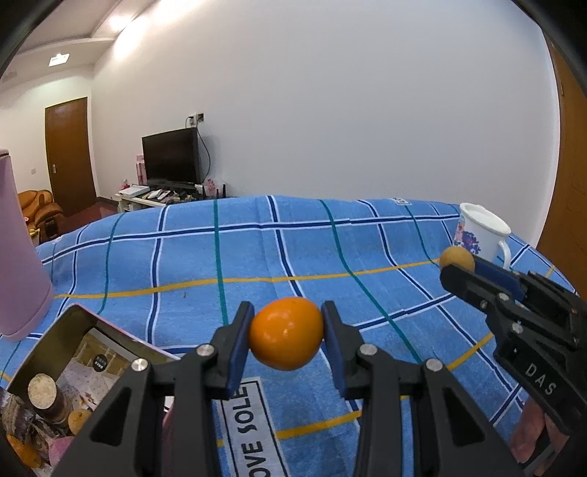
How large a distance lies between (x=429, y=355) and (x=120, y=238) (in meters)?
0.38

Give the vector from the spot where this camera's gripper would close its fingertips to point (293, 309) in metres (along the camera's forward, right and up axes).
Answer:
(-0.029, 0.003, 0.008)

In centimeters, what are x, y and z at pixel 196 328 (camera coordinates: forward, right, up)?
(18.9, -8.5, -7.3)

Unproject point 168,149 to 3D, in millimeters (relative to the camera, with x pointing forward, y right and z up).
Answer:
(1512, -975, 831)

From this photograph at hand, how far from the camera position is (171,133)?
4.664ft

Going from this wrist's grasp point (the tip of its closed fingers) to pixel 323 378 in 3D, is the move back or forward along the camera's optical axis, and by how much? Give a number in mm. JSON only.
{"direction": "forward", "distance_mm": 22}

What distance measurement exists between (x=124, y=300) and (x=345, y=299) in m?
0.25

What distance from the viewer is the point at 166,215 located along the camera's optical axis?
275 mm

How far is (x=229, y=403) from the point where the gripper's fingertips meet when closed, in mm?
86

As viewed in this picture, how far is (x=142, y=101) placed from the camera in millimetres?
1581

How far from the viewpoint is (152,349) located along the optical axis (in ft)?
0.38

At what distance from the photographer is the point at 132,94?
1.59 meters

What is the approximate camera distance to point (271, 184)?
4.724ft

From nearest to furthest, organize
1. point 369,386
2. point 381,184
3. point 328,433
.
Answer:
point 369,386, point 328,433, point 381,184

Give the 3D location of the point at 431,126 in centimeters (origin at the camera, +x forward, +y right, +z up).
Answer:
(85.6, 75.3, 65.0)

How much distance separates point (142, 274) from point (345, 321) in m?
0.23

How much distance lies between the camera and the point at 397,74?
0.80 m

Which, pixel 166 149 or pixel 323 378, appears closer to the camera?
pixel 323 378

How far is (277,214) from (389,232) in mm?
170

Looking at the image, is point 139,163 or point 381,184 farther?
point 139,163

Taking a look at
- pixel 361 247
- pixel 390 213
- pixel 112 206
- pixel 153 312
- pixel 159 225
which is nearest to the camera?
pixel 153 312

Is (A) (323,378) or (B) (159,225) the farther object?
(B) (159,225)

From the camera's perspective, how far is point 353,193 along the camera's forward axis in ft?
4.06

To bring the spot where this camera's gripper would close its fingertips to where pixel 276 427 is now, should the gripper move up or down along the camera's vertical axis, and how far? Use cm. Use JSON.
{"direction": "down", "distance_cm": 8.4}

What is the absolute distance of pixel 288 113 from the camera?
1170 millimetres

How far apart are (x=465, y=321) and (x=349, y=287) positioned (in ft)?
0.49

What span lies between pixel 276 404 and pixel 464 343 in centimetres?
19.5
